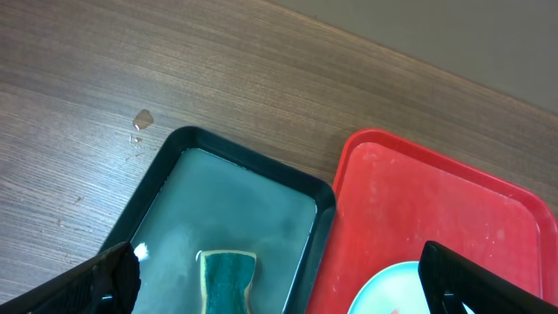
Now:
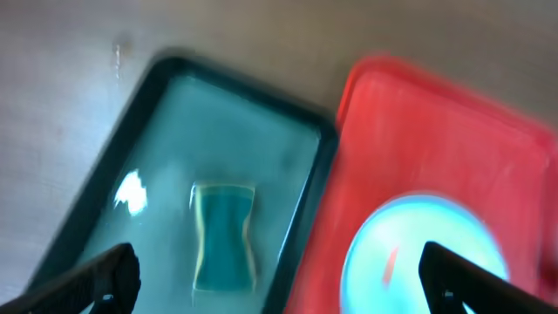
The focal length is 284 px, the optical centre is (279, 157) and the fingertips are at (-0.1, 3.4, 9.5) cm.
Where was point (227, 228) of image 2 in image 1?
[229, 296]
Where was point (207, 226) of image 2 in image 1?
[210, 293]
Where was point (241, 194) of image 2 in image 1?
[244, 261]
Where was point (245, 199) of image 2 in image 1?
[247, 266]
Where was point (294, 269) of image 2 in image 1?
out of view
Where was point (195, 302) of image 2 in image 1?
out of view
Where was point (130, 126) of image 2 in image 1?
[145, 195]
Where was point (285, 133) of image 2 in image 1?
[286, 201]
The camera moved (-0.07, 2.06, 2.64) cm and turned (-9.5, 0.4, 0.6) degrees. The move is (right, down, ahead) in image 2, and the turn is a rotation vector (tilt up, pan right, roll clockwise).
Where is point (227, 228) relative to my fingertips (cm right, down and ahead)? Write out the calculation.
In image 1: (229, 296)
Lens distortion: small
With the camera's turn undone = (229, 296) rotated by (9.5, -0.4, -0.6) degrees = (231, 242)
Shift in y = 242 − 228 = 14 px
Pixels from centre = 242 − 157 = 85 px
Depth = (focal length × move down − pixels from centre × move ahead) / shift = (284 × 2.06 − 85 × 2.64) / 14 = (585.04 − 224.4) / 14 = 360.64 / 14 = 25.8 cm
Right of the camera = (x − centre x) × depth / focal length = (227 − 279) × 25.8 / 284 = -4.7 cm
Down from the camera = (y − centre y) × depth / focal length = (228 − 157) × 25.8 / 284 = 6.5 cm
From the fingertips = (right, down, depth) − fingertips = (-4.7, 6.5, 25.8) − (-0.1, 3.4, 9.5) = (-4.6, 3.1, 16.3) cm
If I closed now, would that point be between the fingertips? no
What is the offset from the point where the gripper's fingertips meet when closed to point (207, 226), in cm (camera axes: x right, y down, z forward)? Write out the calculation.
In image 1: (210, 293)
Lens distortion: small, but the shift is too small to rely on once the turn is undone
Depth by eye ≈ 26.1 cm
Right of the camera = (x − centre x) × depth / focal length = (207 − 279) × 26.1 / 284 = -6.6 cm
Down from the camera = (y − centre y) × depth / focal length = (226 − 157) × 26.1 / 284 = 6.3 cm
From the fingertips = (right, down, depth) − fingertips = (-6.6, 6.3, 26.1) − (-0.1, 3.4, 9.5) = (-6.5, 2.9, 16.6) cm
If I closed now, would that point be between the fingertips? no
